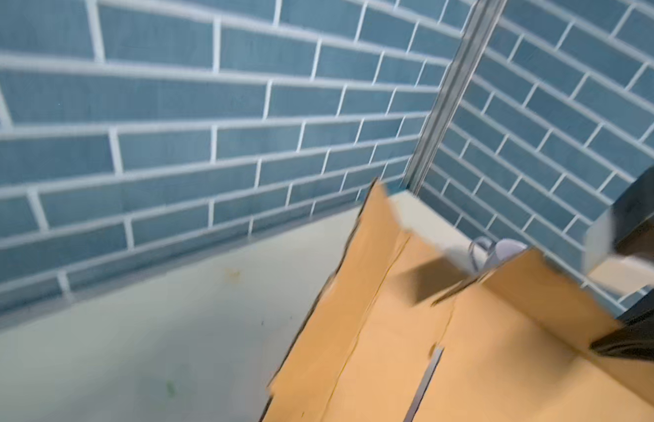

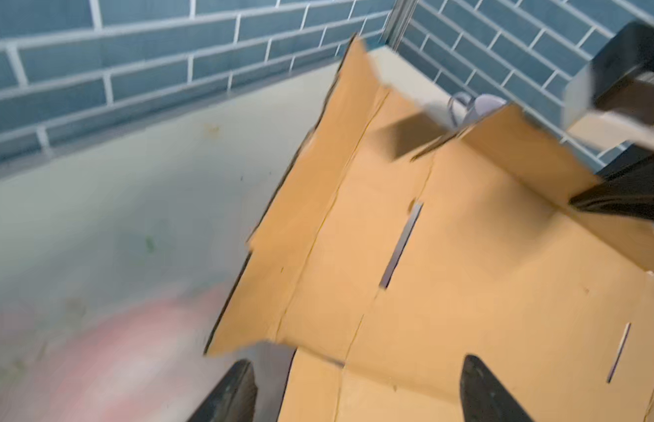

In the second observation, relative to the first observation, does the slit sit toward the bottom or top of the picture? Top.
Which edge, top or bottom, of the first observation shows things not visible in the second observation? Top.
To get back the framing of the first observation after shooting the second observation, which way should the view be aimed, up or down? Up.
